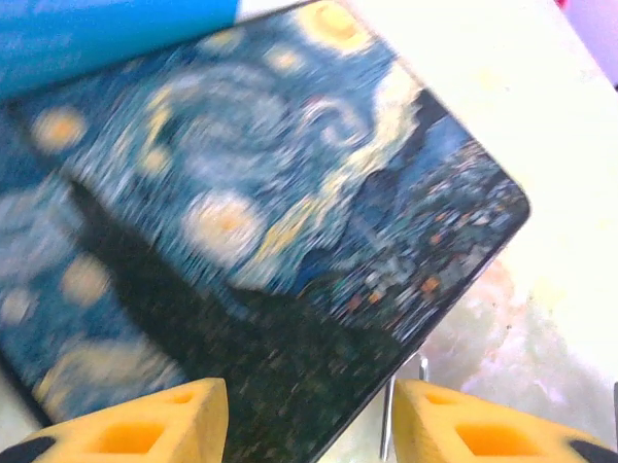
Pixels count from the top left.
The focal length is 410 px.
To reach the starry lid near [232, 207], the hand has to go left.
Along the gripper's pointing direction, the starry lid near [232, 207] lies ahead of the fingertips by 86mm.
